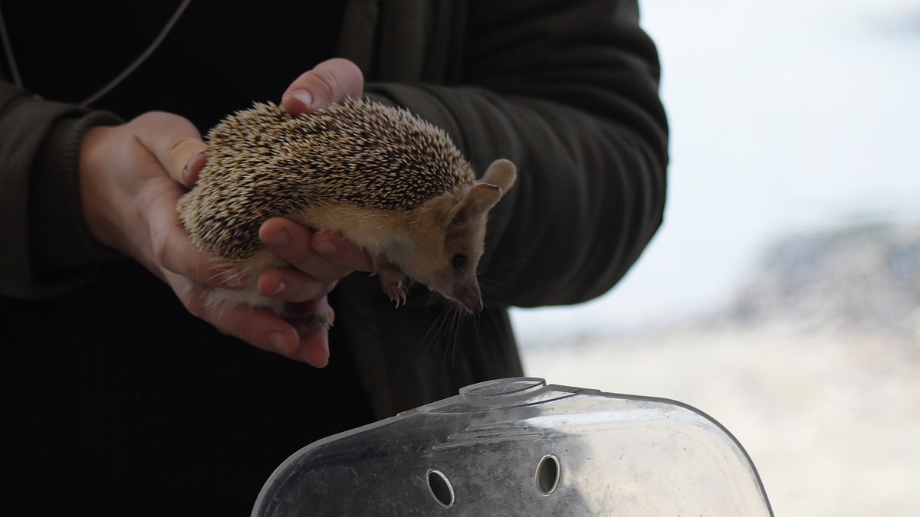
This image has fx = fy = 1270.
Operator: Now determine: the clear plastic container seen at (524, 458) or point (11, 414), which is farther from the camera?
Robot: That would be point (11, 414).
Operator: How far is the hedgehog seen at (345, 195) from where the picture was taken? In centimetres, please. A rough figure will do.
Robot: About 70 centimetres from the camera.
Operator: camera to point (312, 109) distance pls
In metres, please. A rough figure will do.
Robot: Close to 0.71 metres.
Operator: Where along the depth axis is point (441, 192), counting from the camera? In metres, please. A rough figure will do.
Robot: Somewhere near 0.74 metres.
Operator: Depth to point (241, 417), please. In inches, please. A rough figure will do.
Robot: I'd estimate 33 inches.
